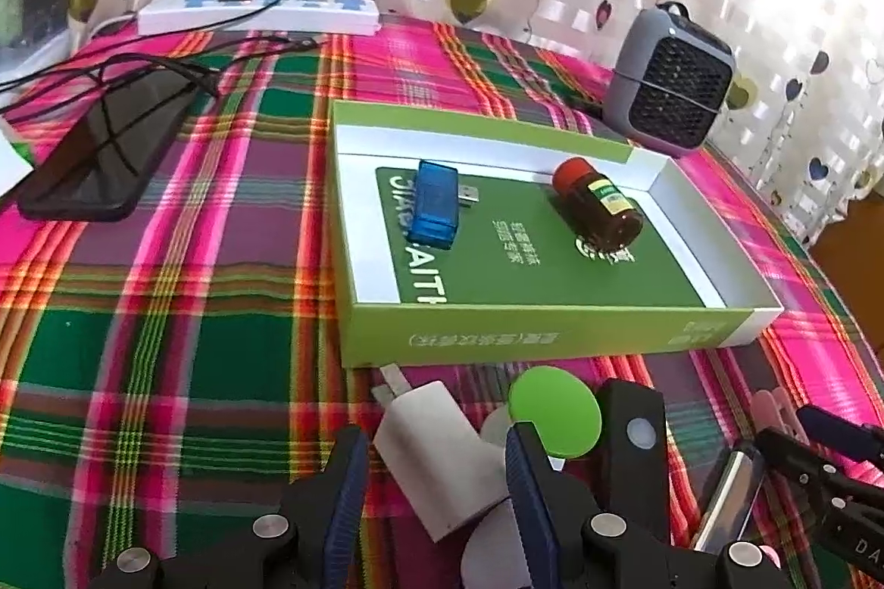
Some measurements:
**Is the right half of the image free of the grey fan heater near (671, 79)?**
No

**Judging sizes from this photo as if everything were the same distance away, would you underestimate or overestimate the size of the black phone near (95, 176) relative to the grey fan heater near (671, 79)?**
Overestimate

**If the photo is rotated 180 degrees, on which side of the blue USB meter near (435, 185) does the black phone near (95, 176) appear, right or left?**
Right

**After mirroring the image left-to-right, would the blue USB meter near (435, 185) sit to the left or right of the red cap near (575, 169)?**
Right

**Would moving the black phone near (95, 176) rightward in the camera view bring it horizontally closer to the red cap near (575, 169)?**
Yes

